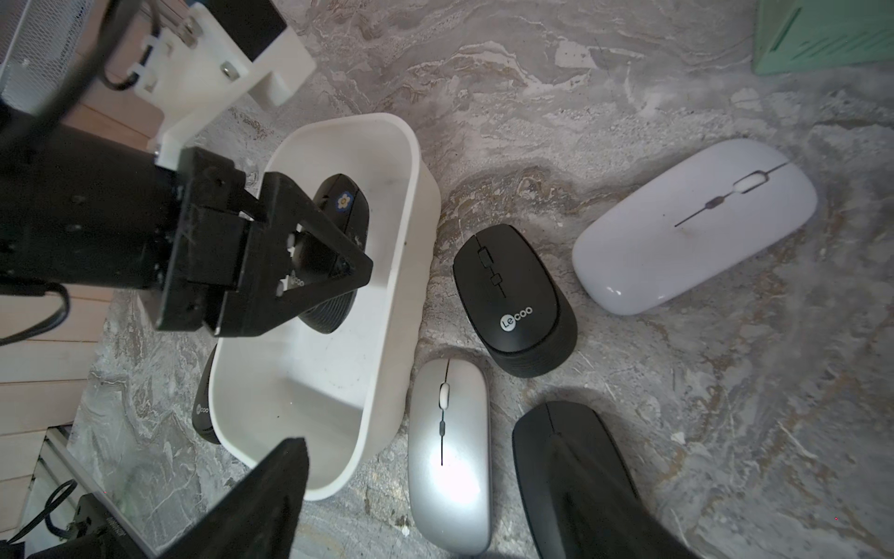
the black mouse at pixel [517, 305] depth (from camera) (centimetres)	19.0
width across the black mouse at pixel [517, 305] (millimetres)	56
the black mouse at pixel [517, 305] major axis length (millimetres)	98
